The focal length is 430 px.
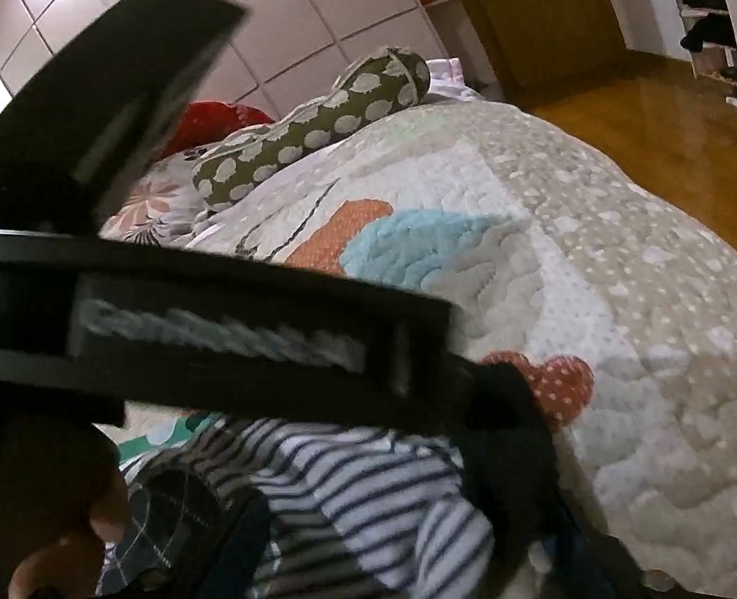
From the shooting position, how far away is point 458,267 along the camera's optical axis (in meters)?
0.20

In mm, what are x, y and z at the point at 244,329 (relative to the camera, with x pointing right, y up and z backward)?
(-16, -4, -54)

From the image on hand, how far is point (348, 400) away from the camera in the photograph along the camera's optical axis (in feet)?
0.20

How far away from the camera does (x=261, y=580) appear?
0.323ft

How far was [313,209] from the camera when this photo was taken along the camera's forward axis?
1.256 ft

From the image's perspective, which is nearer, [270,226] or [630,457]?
[630,457]

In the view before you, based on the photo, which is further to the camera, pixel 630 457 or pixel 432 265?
pixel 432 265

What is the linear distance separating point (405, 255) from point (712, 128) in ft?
5.79

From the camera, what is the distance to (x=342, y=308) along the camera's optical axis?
0.203 feet

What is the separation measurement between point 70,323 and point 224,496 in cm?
10.6

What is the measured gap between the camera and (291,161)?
2.080 feet

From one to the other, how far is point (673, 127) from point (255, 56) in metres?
1.88

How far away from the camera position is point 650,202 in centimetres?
19.5

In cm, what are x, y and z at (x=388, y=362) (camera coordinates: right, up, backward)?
(0.3, -1.0, -6.4)

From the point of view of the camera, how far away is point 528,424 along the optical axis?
99 mm

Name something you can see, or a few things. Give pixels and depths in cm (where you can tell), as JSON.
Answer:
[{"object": "green dotted bolster", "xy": [312, 125], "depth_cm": 60.6}, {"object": "pants", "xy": [354, 539], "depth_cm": 9.8}, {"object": "waistband", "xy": [505, 413]}]

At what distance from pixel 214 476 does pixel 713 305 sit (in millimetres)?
199
